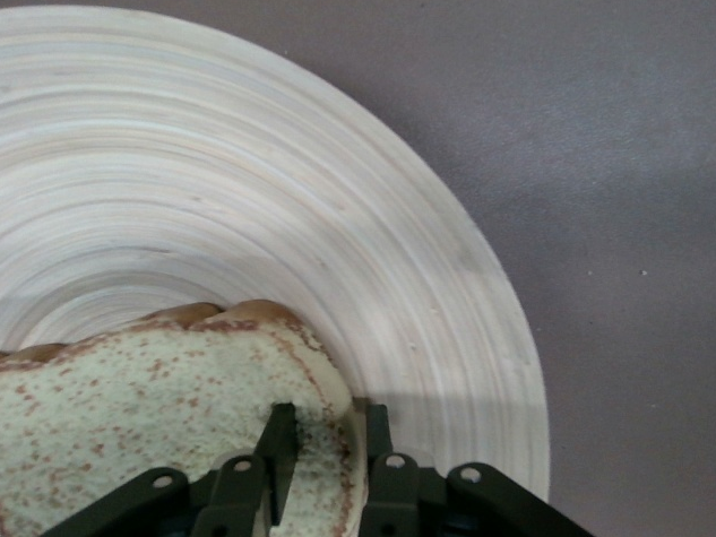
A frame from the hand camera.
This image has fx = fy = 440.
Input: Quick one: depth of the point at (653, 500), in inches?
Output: roughly 7.3 inches
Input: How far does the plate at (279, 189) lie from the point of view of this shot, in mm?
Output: roughly 139 millimetres
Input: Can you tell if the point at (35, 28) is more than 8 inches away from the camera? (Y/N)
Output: N
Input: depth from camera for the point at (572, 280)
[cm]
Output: roughly 17.4 centimetres
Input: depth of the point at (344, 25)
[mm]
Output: roughly 164 millimetres
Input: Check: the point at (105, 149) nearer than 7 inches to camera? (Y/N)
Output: Y
